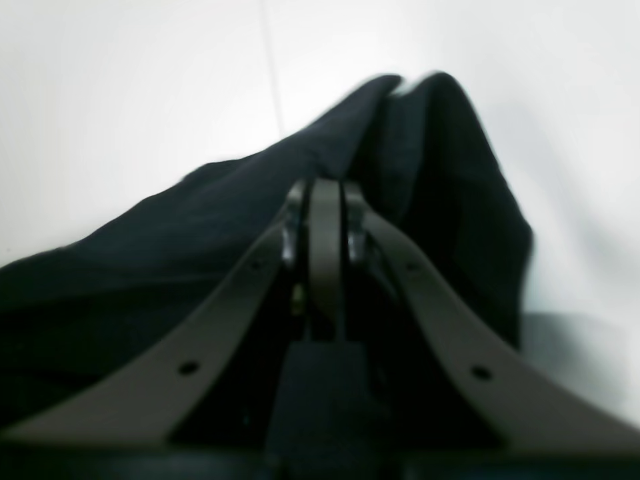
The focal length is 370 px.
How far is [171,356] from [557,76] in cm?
22.6

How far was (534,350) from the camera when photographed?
0.187 m

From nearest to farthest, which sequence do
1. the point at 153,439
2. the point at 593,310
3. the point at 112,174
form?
the point at 153,439 → the point at 593,310 → the point at 112,174

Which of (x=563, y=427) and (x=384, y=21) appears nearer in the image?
(x=563, y=427)

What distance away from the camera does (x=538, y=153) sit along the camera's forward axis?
189 millimetres

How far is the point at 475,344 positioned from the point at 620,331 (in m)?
0.164

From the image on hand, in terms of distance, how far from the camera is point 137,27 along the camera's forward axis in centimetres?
28.9

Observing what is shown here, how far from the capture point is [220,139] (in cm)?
25.7

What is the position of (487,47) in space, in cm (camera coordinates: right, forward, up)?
(9.5, 20.2, 10.9)

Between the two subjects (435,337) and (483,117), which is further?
(483,117)

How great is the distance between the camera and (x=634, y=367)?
0.559ft

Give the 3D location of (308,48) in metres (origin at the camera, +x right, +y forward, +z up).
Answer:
(-0.007, 0.233, 0.122)

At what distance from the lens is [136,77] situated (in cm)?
28.7

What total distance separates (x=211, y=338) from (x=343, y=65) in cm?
20.5

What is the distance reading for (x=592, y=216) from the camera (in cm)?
17.8

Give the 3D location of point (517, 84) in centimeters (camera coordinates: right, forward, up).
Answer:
(10.9, 19.6, 8.5)

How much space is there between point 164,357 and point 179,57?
27.1 centimetres

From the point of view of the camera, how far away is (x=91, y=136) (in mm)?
306

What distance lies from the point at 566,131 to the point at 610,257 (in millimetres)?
68

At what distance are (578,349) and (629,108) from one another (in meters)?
0.124

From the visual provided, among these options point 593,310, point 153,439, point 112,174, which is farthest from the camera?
point 112,174

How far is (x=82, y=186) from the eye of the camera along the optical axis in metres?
0.310

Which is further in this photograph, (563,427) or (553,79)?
(553,79)
